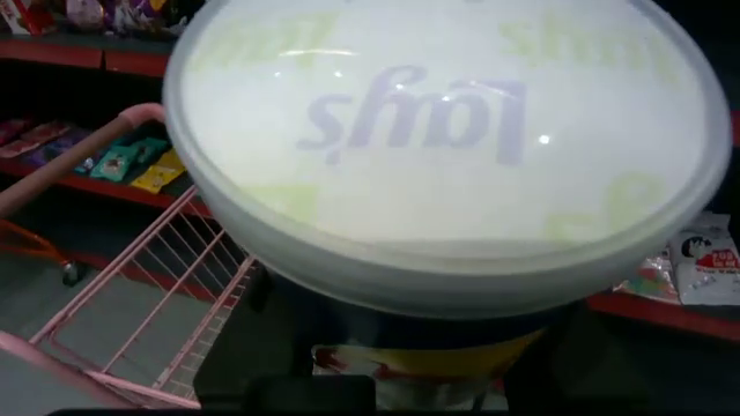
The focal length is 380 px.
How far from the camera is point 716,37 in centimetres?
69.5

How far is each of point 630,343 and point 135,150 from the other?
1.605 metres

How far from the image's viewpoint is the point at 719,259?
2.582 ft

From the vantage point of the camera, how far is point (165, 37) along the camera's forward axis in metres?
0.773

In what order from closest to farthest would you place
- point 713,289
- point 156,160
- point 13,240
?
point 713,289, point 156,160, point 13,240

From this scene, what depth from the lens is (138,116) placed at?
0.638m

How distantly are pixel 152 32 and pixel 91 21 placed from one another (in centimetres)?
16.8

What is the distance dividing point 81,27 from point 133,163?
15.93 inches

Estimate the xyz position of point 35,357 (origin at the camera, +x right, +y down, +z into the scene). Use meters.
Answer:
(-0.366, 0.155, 0.408)

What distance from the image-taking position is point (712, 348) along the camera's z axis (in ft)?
3.626

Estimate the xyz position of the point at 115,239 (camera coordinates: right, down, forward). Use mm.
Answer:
(-1001, 94, 1459)

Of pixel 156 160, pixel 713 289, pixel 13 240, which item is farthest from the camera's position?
pixel 13 240

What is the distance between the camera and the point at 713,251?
2.616ft

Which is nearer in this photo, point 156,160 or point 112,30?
point 112,30

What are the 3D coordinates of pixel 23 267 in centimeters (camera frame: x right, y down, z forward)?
(-139.6, 20.8, 149.9)

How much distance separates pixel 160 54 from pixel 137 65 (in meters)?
0.057

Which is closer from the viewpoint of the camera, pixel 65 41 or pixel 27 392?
pixel 65 41

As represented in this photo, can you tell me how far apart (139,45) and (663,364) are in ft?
5.191

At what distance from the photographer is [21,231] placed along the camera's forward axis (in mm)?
1354

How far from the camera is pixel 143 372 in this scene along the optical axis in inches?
48.37

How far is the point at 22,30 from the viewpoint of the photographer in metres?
0.852

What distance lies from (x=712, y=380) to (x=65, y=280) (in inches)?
85.35

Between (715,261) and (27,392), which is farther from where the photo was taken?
(27,392)
